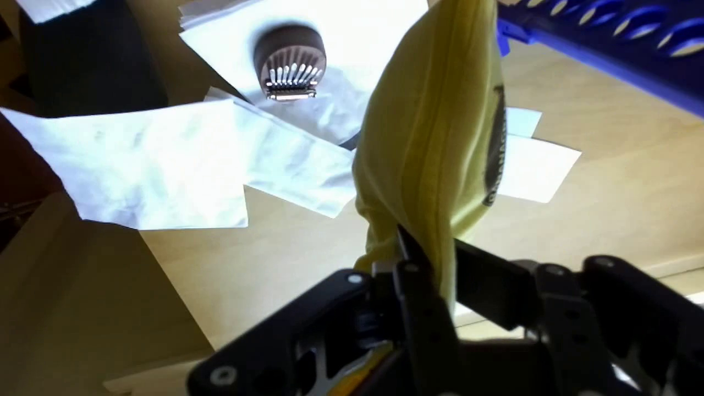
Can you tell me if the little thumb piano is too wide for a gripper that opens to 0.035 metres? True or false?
true

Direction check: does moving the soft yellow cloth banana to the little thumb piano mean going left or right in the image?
left

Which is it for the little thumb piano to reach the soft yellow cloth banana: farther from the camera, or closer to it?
closer

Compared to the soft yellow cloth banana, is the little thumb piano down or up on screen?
up

